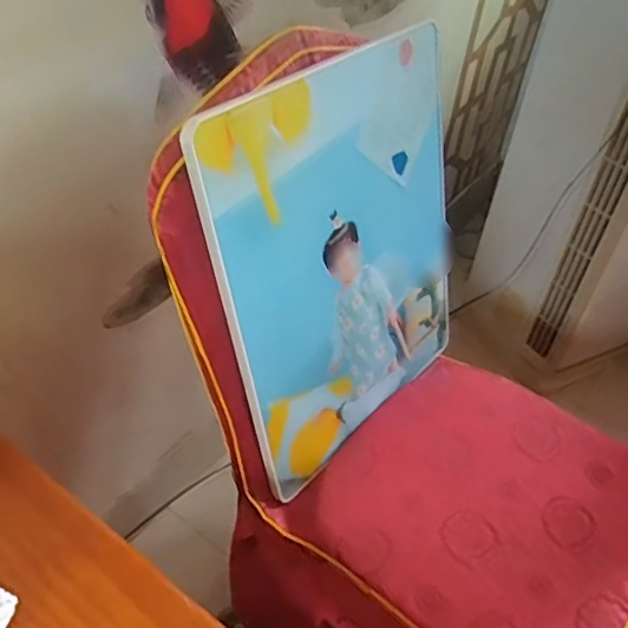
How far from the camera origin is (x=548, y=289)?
1.50m

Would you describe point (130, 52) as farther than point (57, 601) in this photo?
Yes

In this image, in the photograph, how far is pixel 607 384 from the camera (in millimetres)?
1643

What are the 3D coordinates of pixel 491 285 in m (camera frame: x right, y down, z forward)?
(0.440, -0.072, 1.635)

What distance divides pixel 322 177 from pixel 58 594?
48.5 centimetres

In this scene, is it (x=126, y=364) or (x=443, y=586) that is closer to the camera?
(x=443, y=586)

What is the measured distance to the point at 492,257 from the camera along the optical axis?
65.21 inches

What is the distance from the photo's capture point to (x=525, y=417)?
953mm

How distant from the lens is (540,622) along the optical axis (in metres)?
0.73

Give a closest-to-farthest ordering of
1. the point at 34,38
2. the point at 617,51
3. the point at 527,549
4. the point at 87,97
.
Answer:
the point at 34,38 < the point at 87,97 < the point at 527,549 < the point at 617,51

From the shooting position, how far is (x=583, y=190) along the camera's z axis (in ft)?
4.32

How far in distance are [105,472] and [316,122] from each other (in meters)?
0.71

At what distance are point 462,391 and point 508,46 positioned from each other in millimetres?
1191

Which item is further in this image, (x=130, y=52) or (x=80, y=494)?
(x=80, y=494)

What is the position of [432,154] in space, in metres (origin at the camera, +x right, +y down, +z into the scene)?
(0.159, -0.214, 0.882)

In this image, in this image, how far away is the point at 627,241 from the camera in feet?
5.37

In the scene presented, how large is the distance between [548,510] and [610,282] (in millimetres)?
1051

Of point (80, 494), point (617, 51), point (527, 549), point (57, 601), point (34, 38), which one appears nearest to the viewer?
point (57, 601)

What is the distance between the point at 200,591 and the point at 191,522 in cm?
13.0

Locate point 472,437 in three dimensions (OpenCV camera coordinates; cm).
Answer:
(22.4, 17.4, 93.0)

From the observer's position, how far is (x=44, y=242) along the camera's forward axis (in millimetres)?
776

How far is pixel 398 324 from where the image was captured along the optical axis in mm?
952

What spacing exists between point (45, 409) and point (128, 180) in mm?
334
